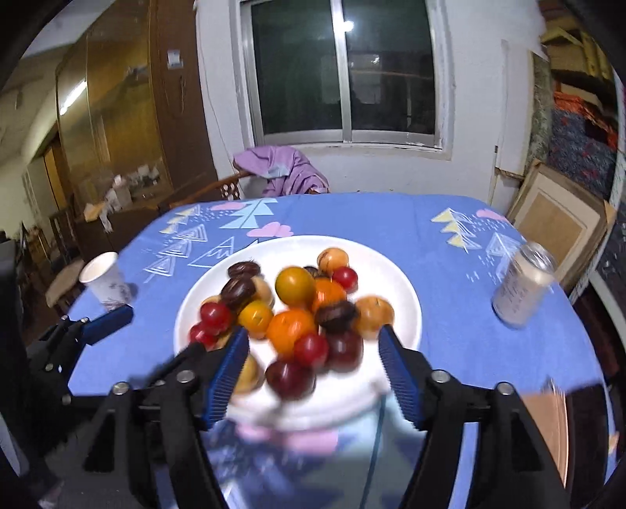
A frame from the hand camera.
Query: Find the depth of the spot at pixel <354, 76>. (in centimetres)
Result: Its depth is about 100.5 centimetres.
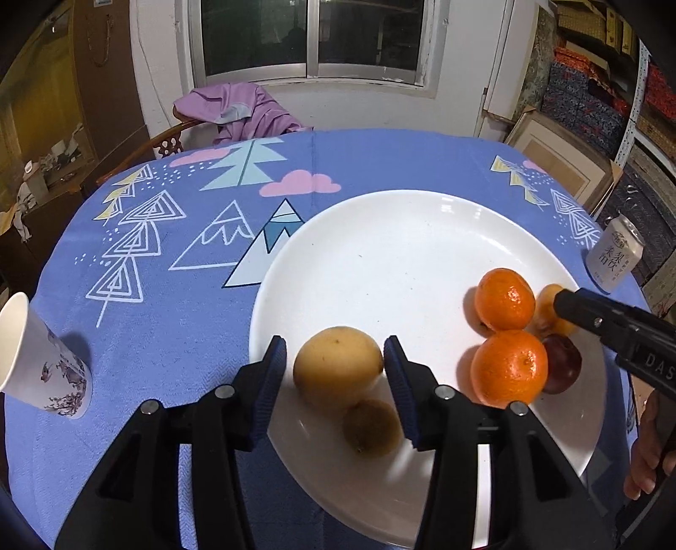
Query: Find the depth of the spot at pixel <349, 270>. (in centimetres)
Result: Its depth is about 18.3 centimetres.
